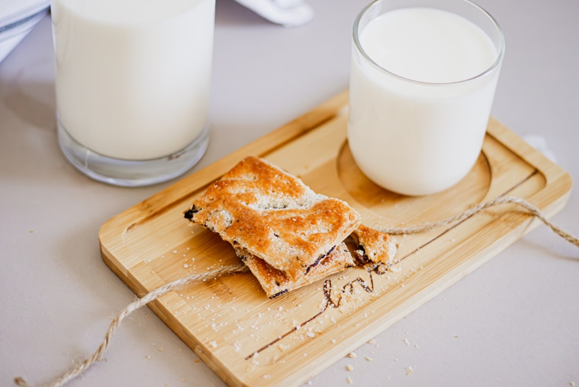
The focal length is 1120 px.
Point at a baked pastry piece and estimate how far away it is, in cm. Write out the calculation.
Pixel: (274, 217)
Edges: (202, 195), (343, 240)
Size in the image = √((343 - 202)² + (240 - 195)²) = 148 px
True size ≈ 7.5 cm
Depth = focal length × true size / size in the image = 1120 × 7.5 / 148 = 56.8 cm
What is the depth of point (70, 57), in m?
0.567
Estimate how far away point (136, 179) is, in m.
0.620
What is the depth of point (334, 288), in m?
0.570
